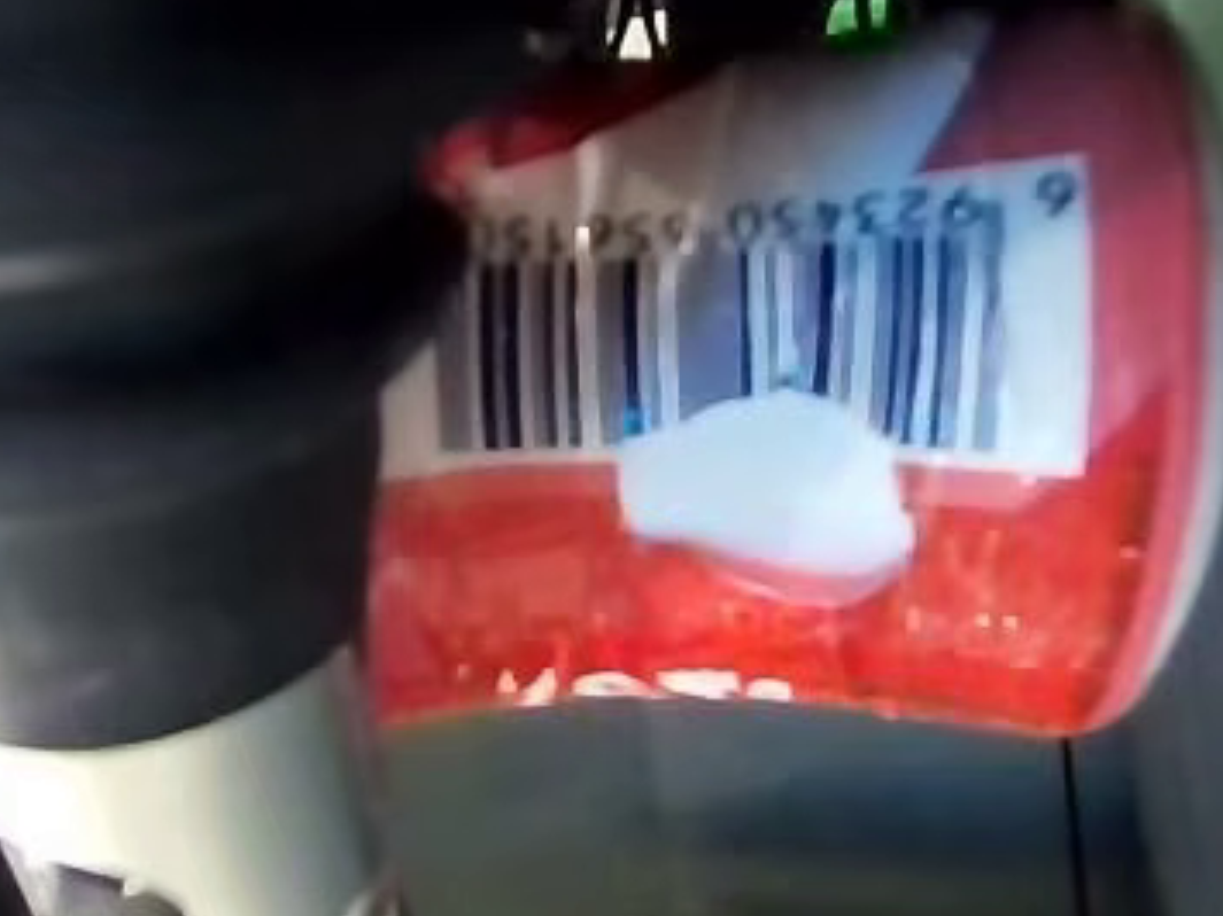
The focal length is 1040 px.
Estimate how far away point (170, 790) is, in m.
0.07
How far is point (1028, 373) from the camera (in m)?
0.08
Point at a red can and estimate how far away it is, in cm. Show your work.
Location: (811, 487)
Edges: (803, 701), (810, 57)
Span in pixels = √((810 - 803)² + (701 - 57)²) = 644 px
Physical span ≈ 5.4 cm
Depth = focal length · physical span / span in pixels = 1040 · 5.4 / 644 = 8.7 cm
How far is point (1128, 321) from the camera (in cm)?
7.7
